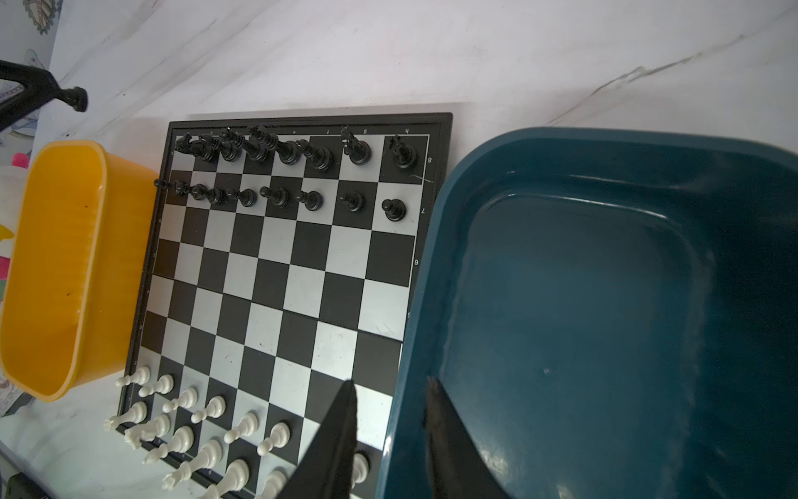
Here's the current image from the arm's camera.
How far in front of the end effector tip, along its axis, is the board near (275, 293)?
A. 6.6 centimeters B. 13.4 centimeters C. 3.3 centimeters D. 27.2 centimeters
B. 13.4 centimeters
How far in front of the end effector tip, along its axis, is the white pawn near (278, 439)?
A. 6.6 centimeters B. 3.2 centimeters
A. 6.6 centimeters
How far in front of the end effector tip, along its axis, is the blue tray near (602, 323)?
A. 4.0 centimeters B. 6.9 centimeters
B. 6.9 centimeters
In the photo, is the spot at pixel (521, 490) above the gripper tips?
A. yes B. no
B. no
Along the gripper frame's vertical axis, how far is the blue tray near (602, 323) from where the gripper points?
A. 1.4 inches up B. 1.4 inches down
B. 1.4 inches down
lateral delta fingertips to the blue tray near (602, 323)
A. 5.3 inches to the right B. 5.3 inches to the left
A. 5.3 inches to the right
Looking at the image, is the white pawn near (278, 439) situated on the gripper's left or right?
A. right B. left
B. left
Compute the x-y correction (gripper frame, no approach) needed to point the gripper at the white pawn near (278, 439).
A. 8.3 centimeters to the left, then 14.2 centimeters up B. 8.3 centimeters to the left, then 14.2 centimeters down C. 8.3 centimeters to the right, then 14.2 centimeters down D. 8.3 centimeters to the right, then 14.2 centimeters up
B. 8.3 centimeters to the left, then 14.2 centimeters down
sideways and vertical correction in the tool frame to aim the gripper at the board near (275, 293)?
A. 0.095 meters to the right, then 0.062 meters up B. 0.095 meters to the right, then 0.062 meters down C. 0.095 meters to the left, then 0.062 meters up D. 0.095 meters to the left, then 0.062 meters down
D. 0.095 meters to the left, then 0.062 meters down
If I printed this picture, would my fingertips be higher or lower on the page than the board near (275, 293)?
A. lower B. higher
A. lower
